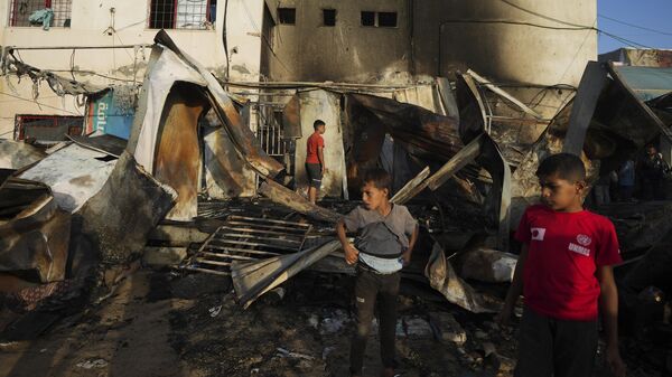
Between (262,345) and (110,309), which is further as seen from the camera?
(110,309)

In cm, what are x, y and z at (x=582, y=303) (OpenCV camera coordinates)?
(117, 55, 199)

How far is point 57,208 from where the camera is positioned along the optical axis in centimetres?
420

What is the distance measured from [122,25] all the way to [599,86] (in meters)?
13.9

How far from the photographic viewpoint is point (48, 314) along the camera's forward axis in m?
3.82

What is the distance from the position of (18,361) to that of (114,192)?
2.22 metres

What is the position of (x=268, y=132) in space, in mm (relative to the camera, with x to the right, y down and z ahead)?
(-1812, -1497, 11211)

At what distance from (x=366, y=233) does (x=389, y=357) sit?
35.2 inches

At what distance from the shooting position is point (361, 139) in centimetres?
978

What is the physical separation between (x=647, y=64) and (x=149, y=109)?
24923mm

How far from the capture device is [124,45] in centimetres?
1352

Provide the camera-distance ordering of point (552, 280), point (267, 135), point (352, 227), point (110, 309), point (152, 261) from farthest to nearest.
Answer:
point (267, 135)
point (152, 261)
point (110, 309)
point (352, 227)
point (552, 280)

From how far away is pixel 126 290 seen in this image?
4.70 metres

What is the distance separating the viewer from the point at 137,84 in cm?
1298

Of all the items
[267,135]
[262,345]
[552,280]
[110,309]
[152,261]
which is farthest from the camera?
[267,135]

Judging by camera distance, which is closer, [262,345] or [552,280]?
[552,280]

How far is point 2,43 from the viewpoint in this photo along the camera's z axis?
13789mm

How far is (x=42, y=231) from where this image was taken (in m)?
4.01

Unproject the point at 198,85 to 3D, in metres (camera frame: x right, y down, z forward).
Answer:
(-1.91, -1.44, 5.85)

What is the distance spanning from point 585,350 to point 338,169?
790cm

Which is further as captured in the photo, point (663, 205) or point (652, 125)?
point (663, 205)

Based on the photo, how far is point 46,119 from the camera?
1367 centimetres

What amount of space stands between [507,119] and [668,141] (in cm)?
468
